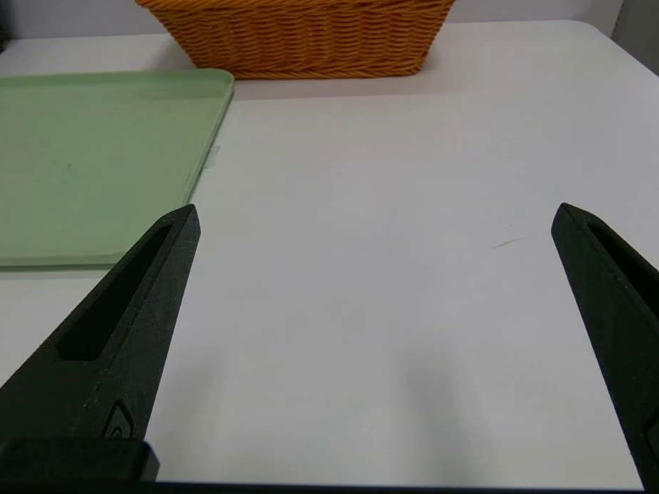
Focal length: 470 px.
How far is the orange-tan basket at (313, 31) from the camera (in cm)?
42.0
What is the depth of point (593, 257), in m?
0.10
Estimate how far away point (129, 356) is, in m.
0.08
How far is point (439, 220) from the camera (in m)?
0.29
